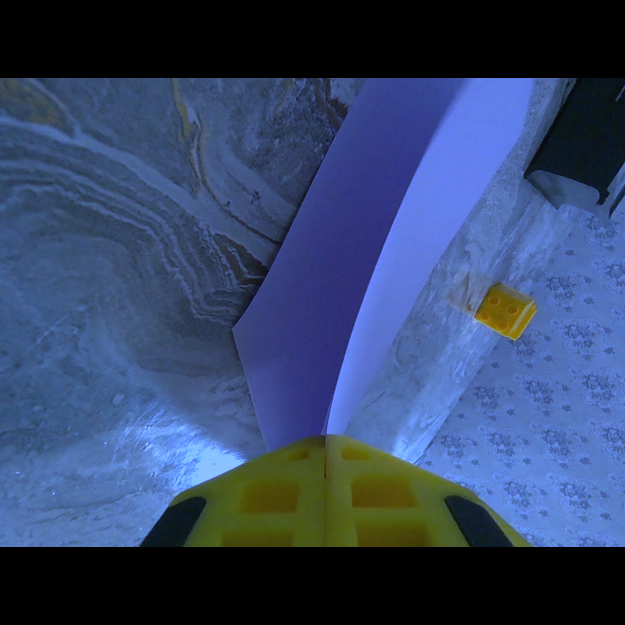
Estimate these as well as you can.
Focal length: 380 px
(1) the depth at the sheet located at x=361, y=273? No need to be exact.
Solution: 83mm
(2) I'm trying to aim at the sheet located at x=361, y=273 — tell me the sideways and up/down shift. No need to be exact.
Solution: 8mm right, 44mm up
